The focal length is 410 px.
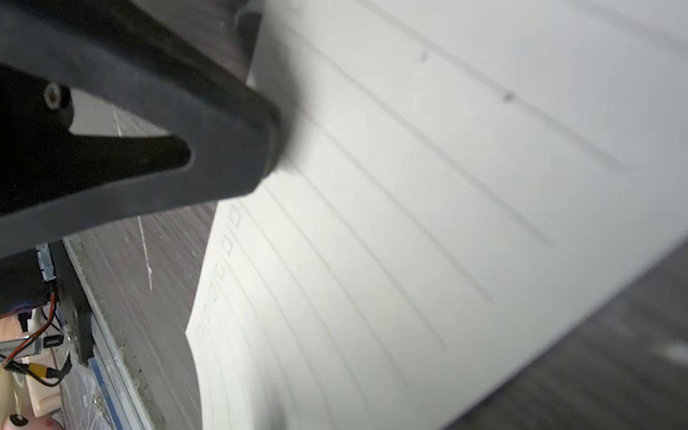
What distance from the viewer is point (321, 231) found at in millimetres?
76

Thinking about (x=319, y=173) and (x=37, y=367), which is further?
(x=37, y=367)

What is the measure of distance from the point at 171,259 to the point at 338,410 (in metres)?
0.088

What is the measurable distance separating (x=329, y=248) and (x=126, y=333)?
0.632ft

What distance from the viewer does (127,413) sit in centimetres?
23.7

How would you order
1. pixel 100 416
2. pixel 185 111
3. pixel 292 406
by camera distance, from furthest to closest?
pixel 100 416 > pixel 292 406 > pixel 185 111

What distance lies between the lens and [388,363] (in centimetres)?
7.0

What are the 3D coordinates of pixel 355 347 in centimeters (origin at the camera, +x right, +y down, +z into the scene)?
(0.1, 2.3, 7.5)

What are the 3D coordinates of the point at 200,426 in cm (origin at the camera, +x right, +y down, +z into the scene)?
(-5.7, 7.7, 14.9)

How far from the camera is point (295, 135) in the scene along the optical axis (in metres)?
0.077

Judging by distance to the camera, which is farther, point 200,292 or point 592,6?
point 200,292

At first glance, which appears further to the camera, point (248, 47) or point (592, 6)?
point (248, 47)

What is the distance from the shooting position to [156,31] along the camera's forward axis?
63mm

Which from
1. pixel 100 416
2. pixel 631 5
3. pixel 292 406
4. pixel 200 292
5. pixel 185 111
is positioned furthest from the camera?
pixel 100 416

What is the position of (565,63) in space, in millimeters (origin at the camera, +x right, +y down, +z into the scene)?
(21, -14, 46)

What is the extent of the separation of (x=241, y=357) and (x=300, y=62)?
73 mm

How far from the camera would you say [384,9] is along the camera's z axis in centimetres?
5.8

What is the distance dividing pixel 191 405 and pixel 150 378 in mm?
57

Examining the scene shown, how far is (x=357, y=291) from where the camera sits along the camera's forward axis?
0.238 feet

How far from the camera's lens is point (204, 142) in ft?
0.223

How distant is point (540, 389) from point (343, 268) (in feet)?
0.107

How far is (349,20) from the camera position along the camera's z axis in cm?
6.3

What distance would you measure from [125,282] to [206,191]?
159 millimetres
